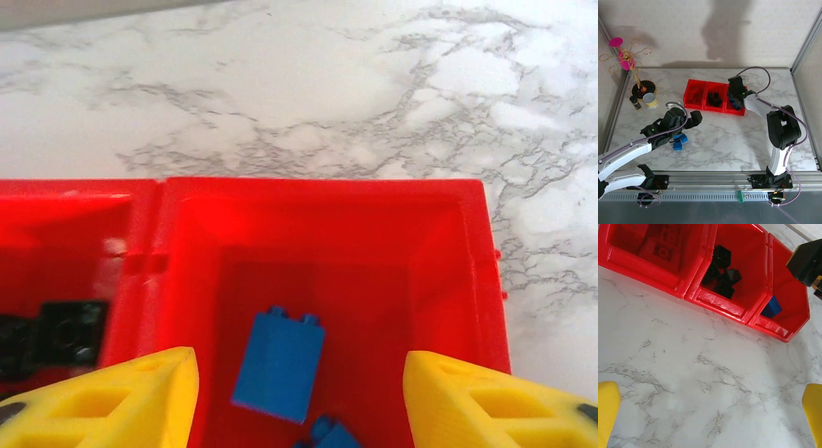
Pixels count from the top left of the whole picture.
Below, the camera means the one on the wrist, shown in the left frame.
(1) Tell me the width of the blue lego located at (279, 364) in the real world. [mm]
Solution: 31 mm.
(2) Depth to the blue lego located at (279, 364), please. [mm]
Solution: 155 mm.
